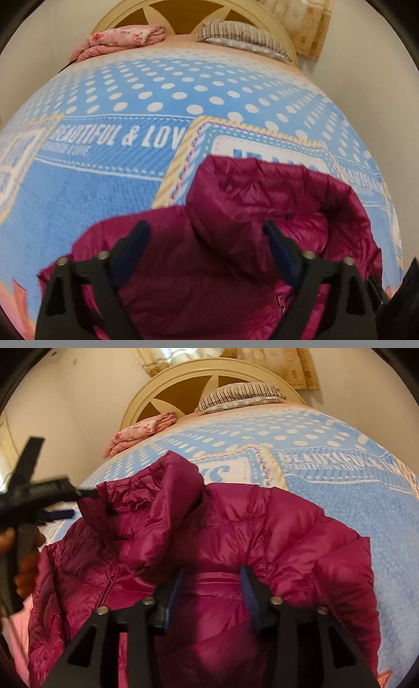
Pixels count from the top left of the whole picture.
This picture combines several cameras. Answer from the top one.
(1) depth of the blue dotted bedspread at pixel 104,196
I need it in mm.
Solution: 148 millimeters
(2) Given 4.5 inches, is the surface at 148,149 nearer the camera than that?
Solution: no
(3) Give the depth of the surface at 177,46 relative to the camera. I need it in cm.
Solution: 56.7 centimeters
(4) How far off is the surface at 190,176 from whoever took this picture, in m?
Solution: 0.175 meters
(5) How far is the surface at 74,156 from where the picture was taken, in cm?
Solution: 17.0 centimeters
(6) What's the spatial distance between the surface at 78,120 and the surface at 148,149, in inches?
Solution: 7.0 inches
